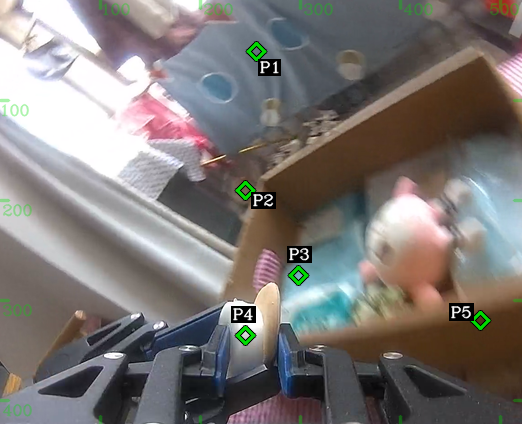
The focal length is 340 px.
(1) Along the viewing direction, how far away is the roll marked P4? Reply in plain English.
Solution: 12.7cm, roughly.
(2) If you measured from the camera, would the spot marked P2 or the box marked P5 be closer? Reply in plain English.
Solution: The box marked P5 sits closer.
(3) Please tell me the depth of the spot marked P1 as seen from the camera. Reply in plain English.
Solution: 167.2cm.
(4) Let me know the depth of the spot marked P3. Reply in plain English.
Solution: Around 45.3cm.
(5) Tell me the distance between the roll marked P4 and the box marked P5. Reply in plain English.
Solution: Around 13.4cm, point to point.
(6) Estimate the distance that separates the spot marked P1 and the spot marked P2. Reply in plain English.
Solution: Roughly 88.2cm.
